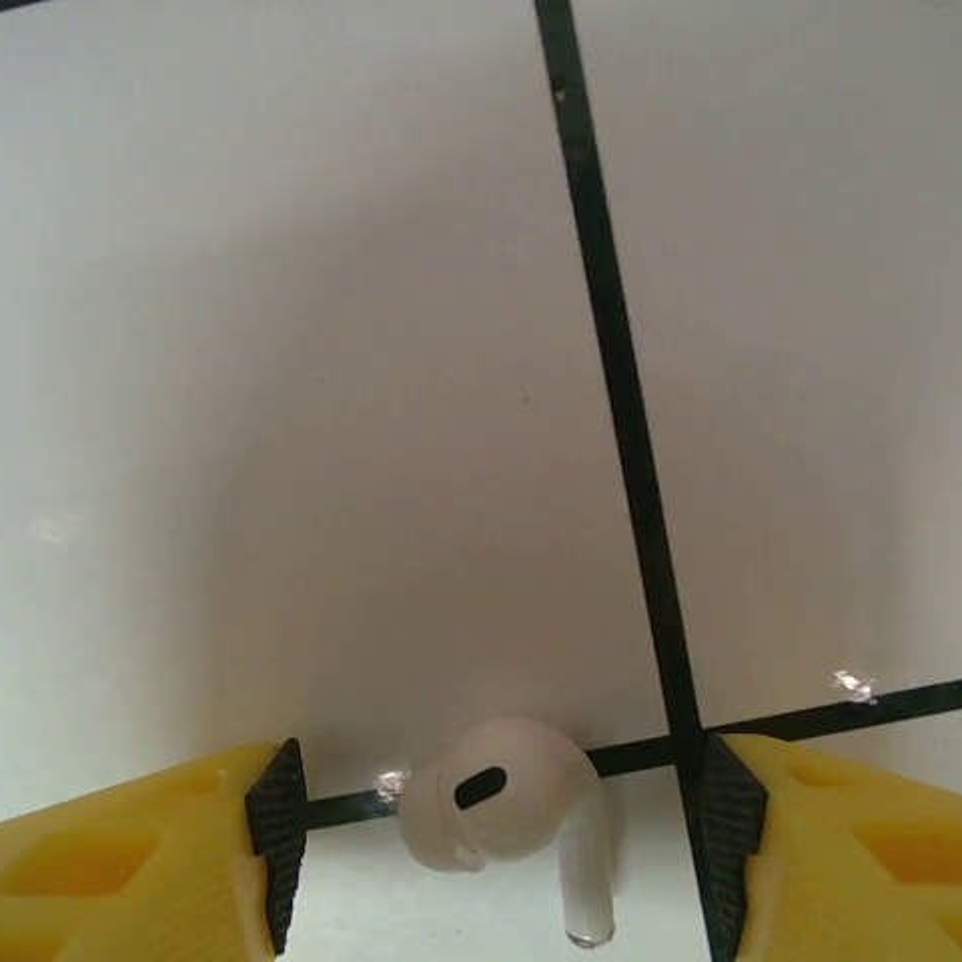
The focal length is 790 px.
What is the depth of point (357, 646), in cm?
9.6
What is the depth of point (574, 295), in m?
0.088
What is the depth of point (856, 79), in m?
0.084
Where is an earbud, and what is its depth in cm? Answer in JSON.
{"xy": [514, 790], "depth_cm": 9.3}
